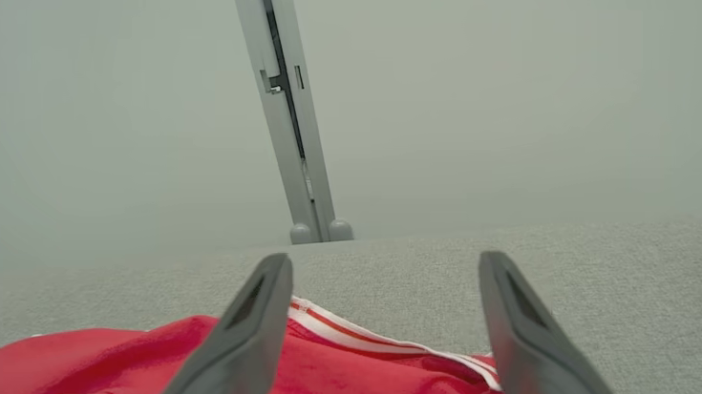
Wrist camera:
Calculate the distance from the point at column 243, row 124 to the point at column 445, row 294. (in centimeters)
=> Just about 52.6 centimeters.
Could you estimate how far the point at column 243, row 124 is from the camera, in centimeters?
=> Roughly 77.1 centimeters.
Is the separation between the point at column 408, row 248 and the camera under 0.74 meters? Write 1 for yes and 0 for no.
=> 1
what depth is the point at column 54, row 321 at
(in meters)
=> Roughly 0.396 meters.
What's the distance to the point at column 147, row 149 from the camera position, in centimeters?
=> It's 81.1 centimeters away.
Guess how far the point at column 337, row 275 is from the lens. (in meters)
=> I'd say 0.401 meters.
